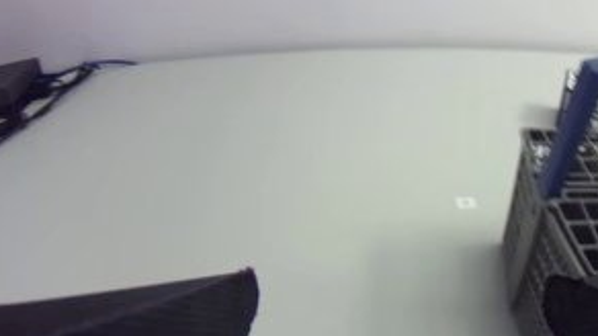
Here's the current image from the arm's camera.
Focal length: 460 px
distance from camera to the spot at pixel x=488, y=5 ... 27in.
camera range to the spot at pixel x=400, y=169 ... 19in.
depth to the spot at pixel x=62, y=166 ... 22in.
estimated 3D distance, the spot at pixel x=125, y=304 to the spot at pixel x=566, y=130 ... 9in.
